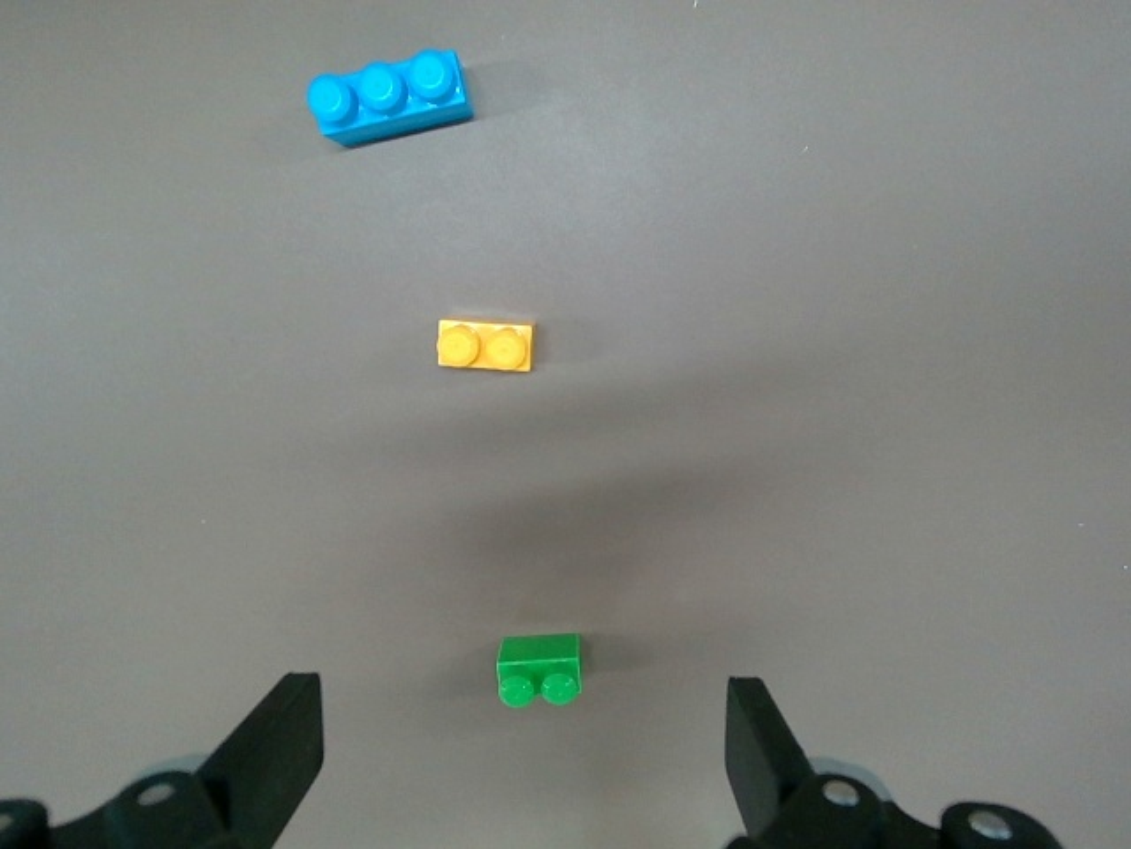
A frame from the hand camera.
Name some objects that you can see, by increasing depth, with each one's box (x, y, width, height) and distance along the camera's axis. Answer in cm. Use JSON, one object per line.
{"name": "blue toy brick", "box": [307, 50, 167, 97], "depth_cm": 41.3}
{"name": "yellow toy brick", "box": [436, 318, 98, 53], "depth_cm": 45.5}
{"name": "green toy brick", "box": [497, 633, 84, 75], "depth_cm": 51.6}

